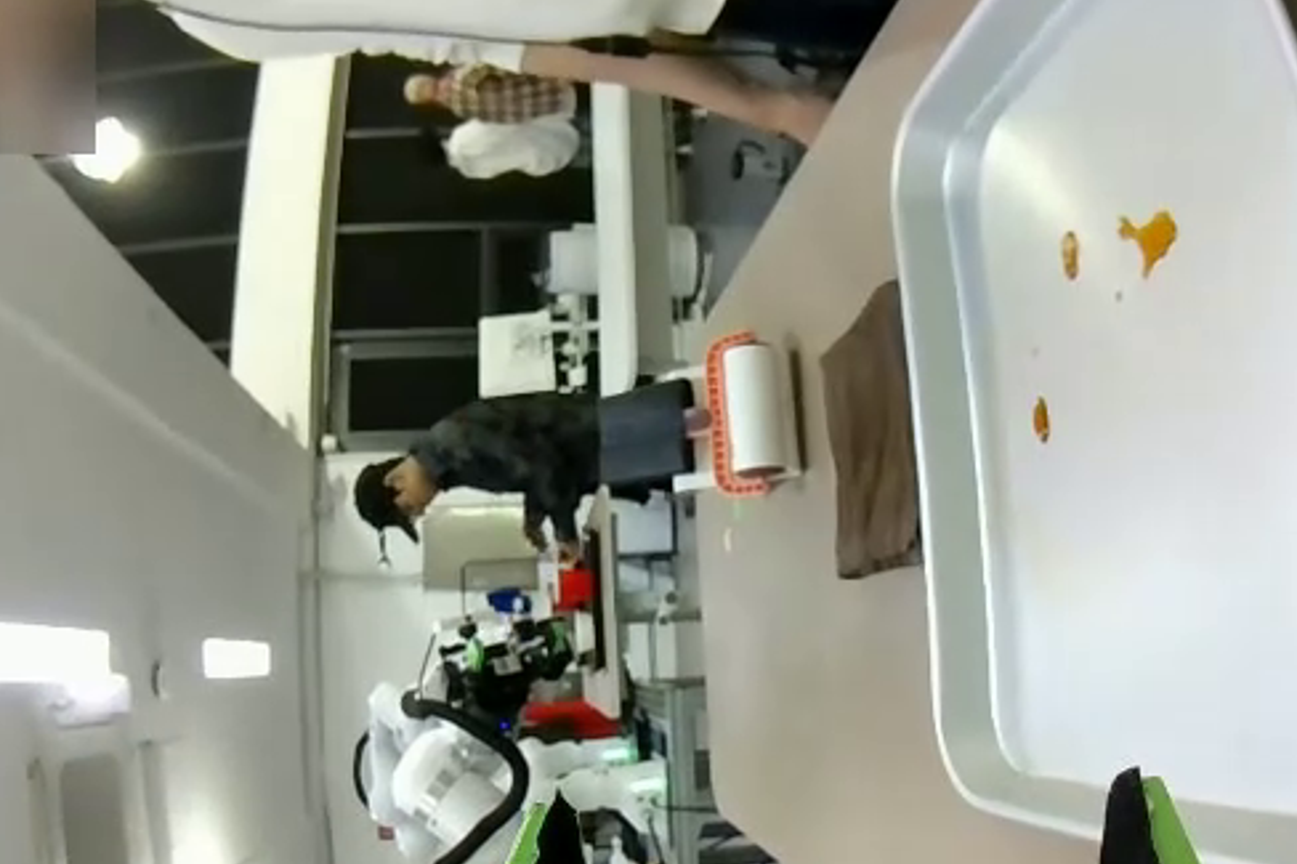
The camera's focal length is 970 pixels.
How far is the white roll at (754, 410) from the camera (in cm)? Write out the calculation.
Physical size ~ 10.7 cm
Edges: (753, 344), (757, 477)
Size in the image = sqrt((757 - 753)**2 + (477 - 344)**2) = 133 px
Depth = focal length * physical size / size in the image = 970 * 10.7 / 133 = 78.0 cm
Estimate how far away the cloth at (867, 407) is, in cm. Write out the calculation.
Physical size ~ 16.2 cm
Edges: (861, 314), (880, 569)
Size in the image = sqrt((880 - 861)**2 + (569 - 314)**2) = 256 px
Depth = focal length * physical size / size in the image = 970 * 16.2 / 256 = 61.4 cm
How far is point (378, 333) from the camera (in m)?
5.74
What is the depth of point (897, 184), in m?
0.49
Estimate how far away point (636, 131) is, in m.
2.05
